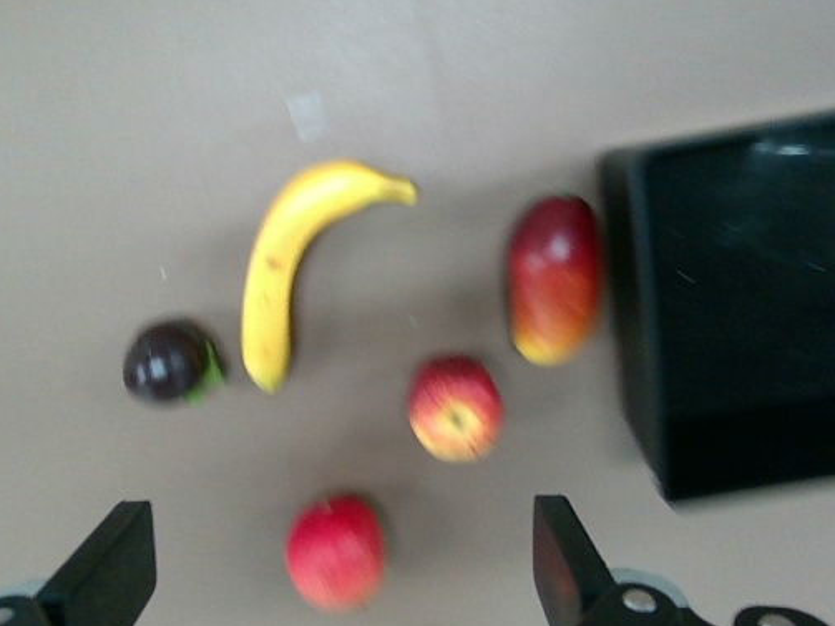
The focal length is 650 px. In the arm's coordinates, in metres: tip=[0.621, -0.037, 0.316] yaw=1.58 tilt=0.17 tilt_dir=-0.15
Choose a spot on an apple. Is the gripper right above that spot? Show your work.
Apple: at (455, 402)
Spot straight below the gripper: (385, 243)
Error right in the picture ~ 0.047 m
Error up in the picture ~ -0.100 m
Picture right, in the arm's axes = (cos(yaw), sin(yaw)) = (cos(1.58), sin(1.58)) = (-0.009, 1.000)
Picture up, in the arm's axes = (-sin(yaw), cos(yaw)) = (-1.000, -0.009)
Move = error right * picture right + error up * picture up = 0.047 * (-0.009, 1.000) + (-0.100) * (-1.000, -0.009) = (0.100, 0.048) m
Target = tip + move = (0.621, -0.037) + (0.100, 0.048) = (0.721, 0.011) m
Length of the move = sqrt(0.100**2 + 0.048**2) = 0.111 m
Lined up (within 0.02 m)? 0.111 >= 0.02, so no
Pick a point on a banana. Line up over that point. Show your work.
Banana: at (329, 191)
Spot straight below the gripper: (385, 243)
Error right in the picture ~ -0.037 m
Error up in the picture ~ 0.043 m
Picture right, in the arm's axes = (cos(yaw), sin(yaw)) = (cos(1.58), sin(1.58)) = (-0.009, 1.000)
Picture up, in the arm's axes = (-sin(yaw), cos(yaw)) = (-1.000, -0.009)
Move = error right * picture right + error up * picture up = -0.037 * (-0.009, 1.000) + 0.043 * (-1.000, -0.009) = (-0.043, -0.037) m
Target = tip + move = (0.621, -0.037) + (-0.043, -0.037) = (0.578, -0.074) m
Length of the move = sqrt((-0.043)**2 + (-0.037)**2) = 0.057 m
Lined up before moving (within 0.02 m)? 0.057 >= 0.02, so no
